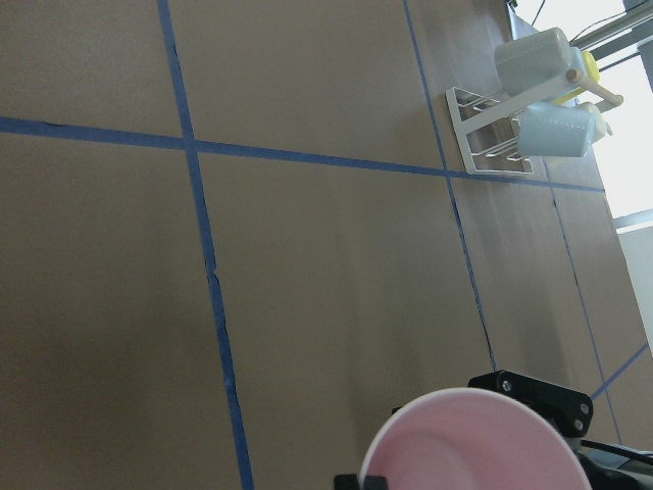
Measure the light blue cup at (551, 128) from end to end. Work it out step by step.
Physical size ≈ 10.3 cm
Opposite edges: (521, 128), (594, 130)
Size in the image = √((594 − 521)² + (130 − 128)²) = 73 px
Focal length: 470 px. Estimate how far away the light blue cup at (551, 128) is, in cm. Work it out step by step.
Depth = focal length × physical size ÷ size in the image = 470 × 10.3 ÷ 73 = 66.3 cm
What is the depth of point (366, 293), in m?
0.478
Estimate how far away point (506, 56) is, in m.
0.651
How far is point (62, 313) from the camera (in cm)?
28.2
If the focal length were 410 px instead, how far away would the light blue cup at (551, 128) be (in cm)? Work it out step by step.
Depth = focal length × physical size ÷ size in the image = 410 × 10.3 ÷ 73 = 57.8 cm
